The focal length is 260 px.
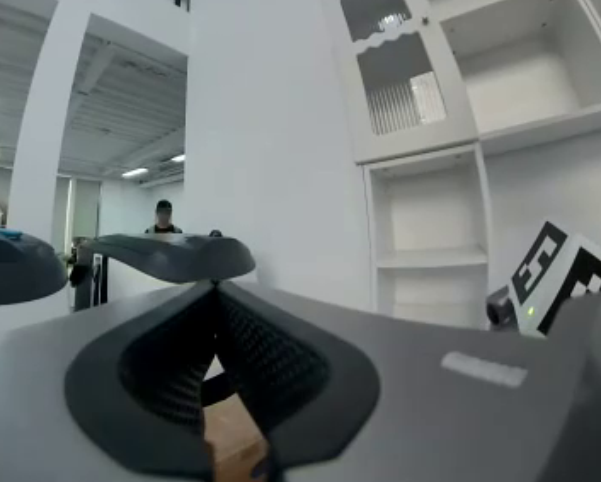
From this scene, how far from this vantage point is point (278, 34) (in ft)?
3.216

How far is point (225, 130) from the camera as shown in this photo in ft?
3.975

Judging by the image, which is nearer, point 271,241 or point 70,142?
point 271,241

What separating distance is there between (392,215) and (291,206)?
384 mm

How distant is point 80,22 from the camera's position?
671 mm

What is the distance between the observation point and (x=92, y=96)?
178.1cm

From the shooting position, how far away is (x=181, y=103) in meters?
2.359

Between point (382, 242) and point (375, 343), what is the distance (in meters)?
0.689

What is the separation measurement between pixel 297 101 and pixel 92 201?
529.2 cm

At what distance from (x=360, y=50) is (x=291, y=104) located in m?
0.459

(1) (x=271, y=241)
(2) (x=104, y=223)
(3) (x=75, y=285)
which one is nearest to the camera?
(3) (x=75, y=285)

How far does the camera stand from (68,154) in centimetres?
314.8

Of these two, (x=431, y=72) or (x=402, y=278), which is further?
(x=402, y=278)

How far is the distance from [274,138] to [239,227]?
451mm

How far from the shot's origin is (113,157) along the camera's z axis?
3733 mm

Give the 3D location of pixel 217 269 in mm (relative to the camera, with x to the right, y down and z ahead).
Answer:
(-237, 92, 745)

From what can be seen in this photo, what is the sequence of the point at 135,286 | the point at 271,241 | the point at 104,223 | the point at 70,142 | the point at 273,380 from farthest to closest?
the point at 104,223
the point at 70,142
the point at 271,241
the point at 135,286
the point at 273,380

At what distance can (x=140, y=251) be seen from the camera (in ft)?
2.127

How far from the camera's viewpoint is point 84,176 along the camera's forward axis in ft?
12.592

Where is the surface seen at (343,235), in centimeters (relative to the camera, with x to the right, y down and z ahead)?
(15.0, -1.6, 96.4)

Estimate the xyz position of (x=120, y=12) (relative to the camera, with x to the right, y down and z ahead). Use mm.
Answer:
(-993, -1323, 846)

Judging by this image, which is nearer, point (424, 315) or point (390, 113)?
point (390, 113)

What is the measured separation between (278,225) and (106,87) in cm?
233.7
